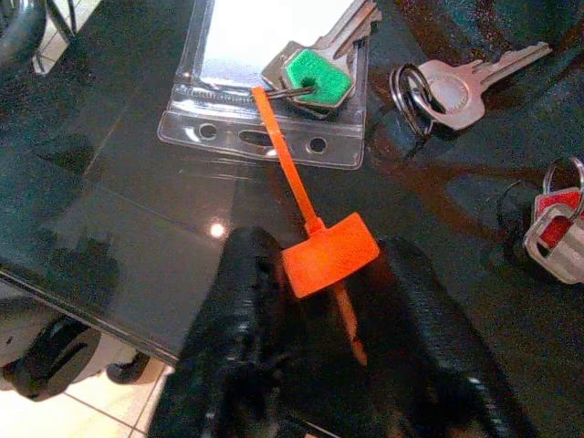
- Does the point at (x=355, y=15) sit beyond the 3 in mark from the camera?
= Yes
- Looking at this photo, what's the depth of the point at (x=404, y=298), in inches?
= 2.7
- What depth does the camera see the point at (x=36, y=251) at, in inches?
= 4.3
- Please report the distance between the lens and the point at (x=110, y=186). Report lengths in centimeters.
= 11.6
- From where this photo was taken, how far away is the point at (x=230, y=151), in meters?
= 0.120
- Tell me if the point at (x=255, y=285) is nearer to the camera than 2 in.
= No
